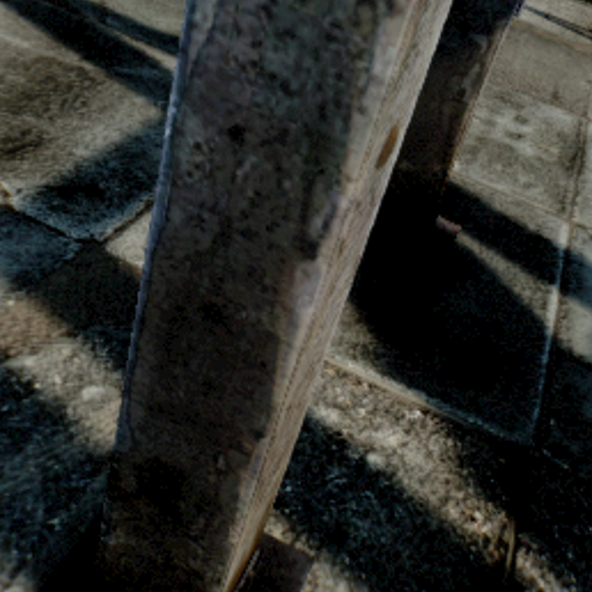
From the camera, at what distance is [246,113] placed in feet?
3.42

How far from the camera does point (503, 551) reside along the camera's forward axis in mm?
2511

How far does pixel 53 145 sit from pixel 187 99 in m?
2.85

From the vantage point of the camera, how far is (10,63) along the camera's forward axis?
4208 mm

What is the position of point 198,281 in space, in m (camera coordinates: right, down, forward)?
(-0.16, -0.03, 1.26)

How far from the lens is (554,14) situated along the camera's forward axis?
26.8ft

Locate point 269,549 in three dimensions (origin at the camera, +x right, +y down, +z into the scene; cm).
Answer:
(-6, 72, 230)

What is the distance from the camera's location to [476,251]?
12.6 feet

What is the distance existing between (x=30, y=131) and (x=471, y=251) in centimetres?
232

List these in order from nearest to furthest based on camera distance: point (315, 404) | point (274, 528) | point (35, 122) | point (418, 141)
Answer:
point (274, 528)
point (315, 404)
point (418, 141)
point (35, 122)

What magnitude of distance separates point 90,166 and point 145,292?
2504 mm

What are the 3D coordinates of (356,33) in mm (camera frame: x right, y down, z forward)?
(80, -344, 912)

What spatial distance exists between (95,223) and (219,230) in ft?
7.45

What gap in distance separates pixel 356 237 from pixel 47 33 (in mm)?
4014

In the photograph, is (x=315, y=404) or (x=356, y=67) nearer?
(x=356, y=67)

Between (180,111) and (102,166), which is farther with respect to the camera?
(102,166)

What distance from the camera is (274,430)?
1381 millimetres

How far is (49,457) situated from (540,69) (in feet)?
18.6

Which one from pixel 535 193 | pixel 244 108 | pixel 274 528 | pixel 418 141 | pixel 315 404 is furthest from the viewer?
pixel 535 193

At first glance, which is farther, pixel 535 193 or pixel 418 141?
pixel 535 193

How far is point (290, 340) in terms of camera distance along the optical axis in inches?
49.1

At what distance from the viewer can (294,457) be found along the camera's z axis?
262cm

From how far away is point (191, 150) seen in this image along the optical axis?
1117 mm
